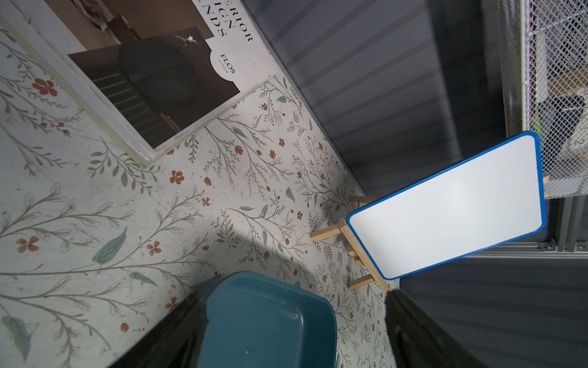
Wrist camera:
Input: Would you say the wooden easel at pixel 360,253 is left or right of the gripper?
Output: right
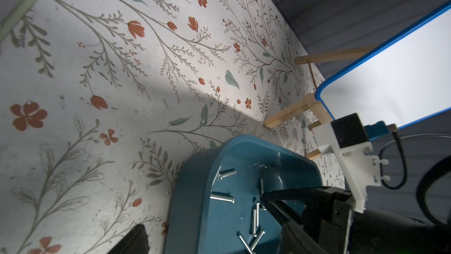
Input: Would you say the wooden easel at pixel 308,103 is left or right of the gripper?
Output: right
